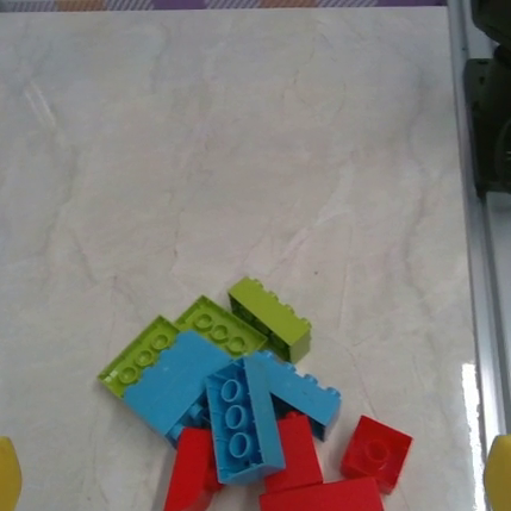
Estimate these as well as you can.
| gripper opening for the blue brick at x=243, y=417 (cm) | 4 |
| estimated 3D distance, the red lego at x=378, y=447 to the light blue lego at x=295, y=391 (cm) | 6 |
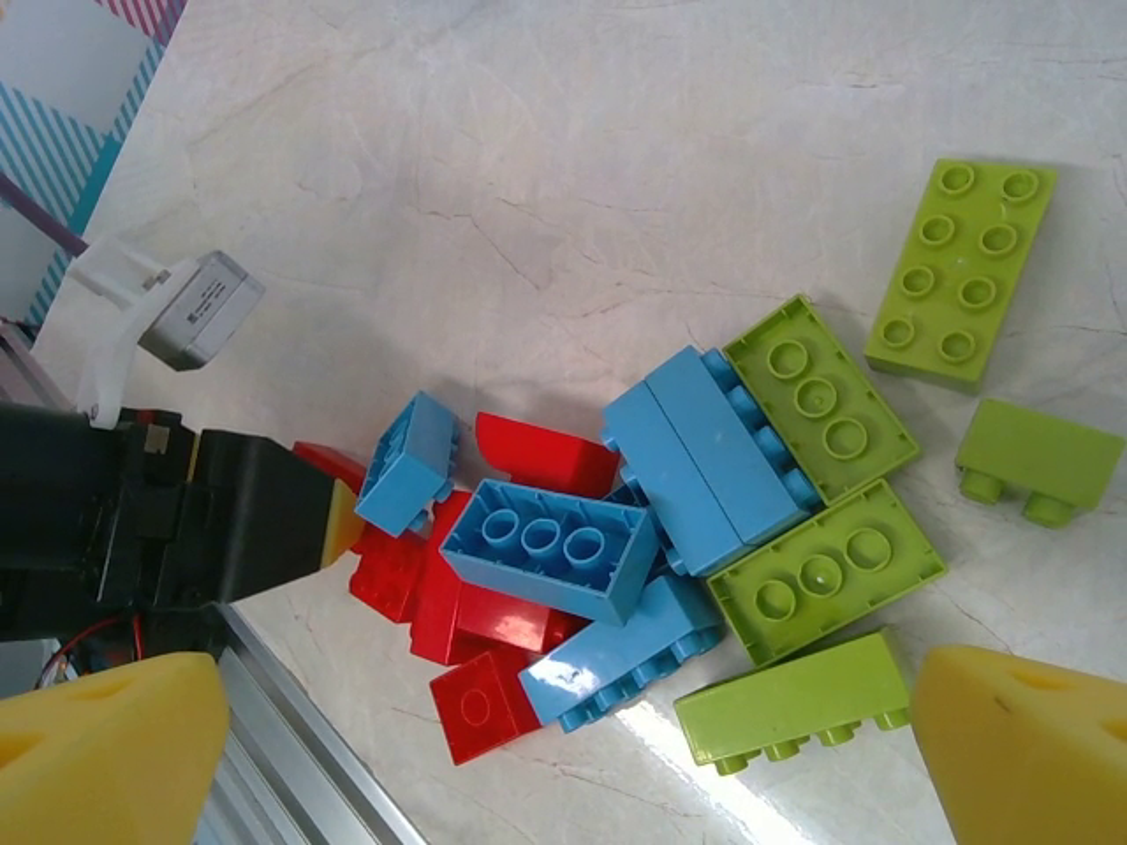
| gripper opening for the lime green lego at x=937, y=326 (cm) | 3 |
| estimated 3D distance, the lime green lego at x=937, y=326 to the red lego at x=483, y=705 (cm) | 19 |
